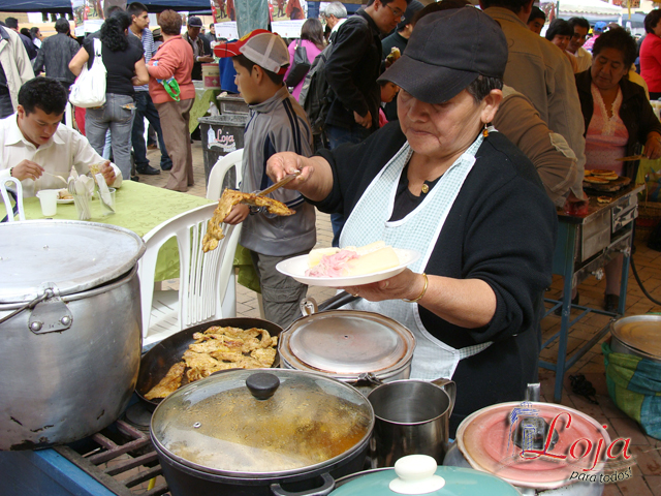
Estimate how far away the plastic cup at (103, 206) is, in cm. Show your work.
Opposite edges: (109, 188), (109, 215)
Real size ≈ 15.5 cm
Size in the image = 215 − 188 = 27 px
Focal length ≈ 530 px
Depth = focal length × real size ÷ size in the image = 530 × 15.5 ÷ 27 = 304.3 cm
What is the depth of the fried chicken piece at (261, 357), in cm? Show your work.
Opposite edges: (250, 354), (276, 354)
Real size ≈ 8.3 cm
Size in the image = 276 − 250 = 26 px
Depth = focal length × real size ÷ size in the image = 530 × 8.3 ÷ 26 = 169.2 cm
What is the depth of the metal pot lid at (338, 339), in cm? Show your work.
Opposite edges: (278, 344), (414, 344)
Real size ≈ 34.5 cm
Size in the image = 414 − 278 = 136 px
Depth = focal length × real size ÷ size in the image = 530 × 34.5 ÷ 136 = 134.4 cm
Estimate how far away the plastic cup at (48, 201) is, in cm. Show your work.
Opposite edges: (47, 189), (47, 216)
Real size ≈ 15.2 cm
Size in the image = 216 − 189 = 27 px
Depth = focal length × real size ÷ size in the image = 530 × 15.2 ÷ 27 = 298.4 cm
